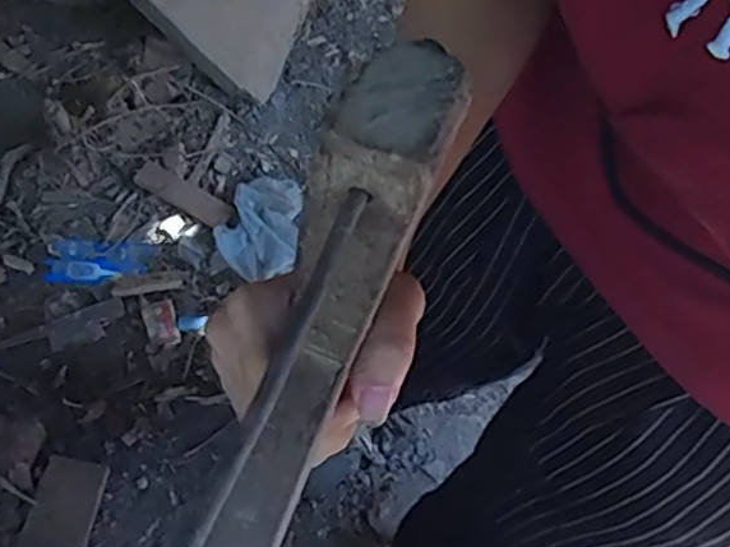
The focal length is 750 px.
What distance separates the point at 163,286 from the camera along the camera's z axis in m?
1.30

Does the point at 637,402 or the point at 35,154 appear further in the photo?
the point at 35,154

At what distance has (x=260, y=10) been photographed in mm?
1557

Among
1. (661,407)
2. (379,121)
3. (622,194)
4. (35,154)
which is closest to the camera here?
(379,121)

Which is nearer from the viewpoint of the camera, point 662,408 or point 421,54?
point 421,54

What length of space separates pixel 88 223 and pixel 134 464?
1.501 feet

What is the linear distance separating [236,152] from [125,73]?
267mm

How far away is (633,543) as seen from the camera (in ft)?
1.83

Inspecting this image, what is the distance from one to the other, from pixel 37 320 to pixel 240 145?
527 millimetres

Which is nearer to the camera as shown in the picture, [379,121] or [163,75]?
[379,121]

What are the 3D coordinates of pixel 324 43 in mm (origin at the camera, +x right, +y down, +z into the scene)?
(-94, -514, 1652)

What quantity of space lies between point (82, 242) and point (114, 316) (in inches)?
6.26

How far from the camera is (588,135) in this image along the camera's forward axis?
43.7cm

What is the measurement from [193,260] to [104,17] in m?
0.65

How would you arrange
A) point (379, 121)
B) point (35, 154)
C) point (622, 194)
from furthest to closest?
point (35, 154), point (622, 194), point (379, 121)

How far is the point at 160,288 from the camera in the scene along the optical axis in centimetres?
129.8

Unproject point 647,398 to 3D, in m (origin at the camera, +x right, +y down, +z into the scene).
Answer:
(0.166, 0.074, 0.485)

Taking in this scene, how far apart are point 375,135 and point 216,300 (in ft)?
3.95

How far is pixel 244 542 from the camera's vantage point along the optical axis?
21.6 centimetres

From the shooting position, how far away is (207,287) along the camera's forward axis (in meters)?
1.32

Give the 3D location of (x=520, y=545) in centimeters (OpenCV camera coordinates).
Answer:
(12.9, 23.4, 69.2)

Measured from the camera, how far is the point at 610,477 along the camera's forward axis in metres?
0.53

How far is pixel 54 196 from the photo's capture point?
1347mm
